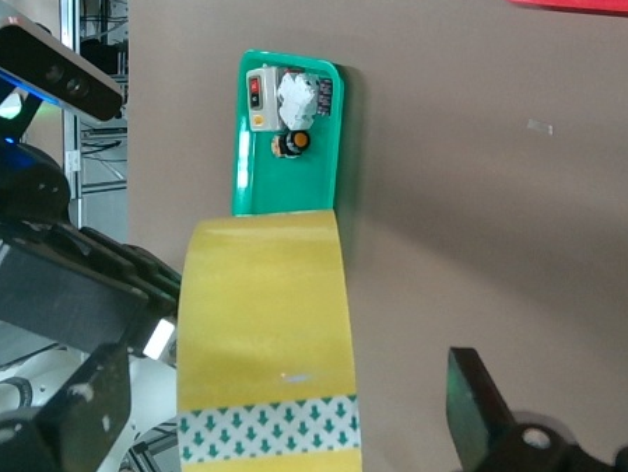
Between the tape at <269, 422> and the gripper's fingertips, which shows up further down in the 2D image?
The tape at <269, 422>.

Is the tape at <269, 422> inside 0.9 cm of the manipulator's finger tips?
No.

